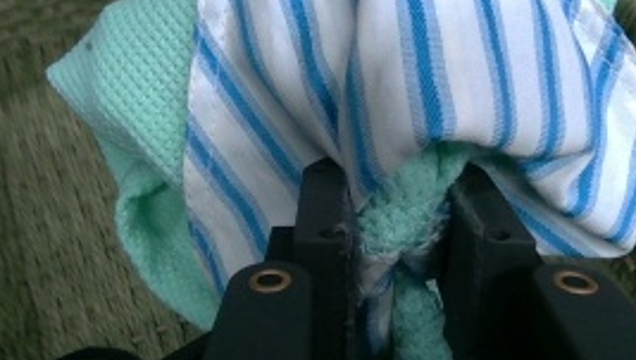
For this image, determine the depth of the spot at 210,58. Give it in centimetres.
10.0cm
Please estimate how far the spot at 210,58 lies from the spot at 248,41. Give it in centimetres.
0.9cm
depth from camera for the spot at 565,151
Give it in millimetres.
85mm
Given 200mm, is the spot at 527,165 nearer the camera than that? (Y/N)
Y
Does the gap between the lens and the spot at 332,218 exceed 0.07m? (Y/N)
Y
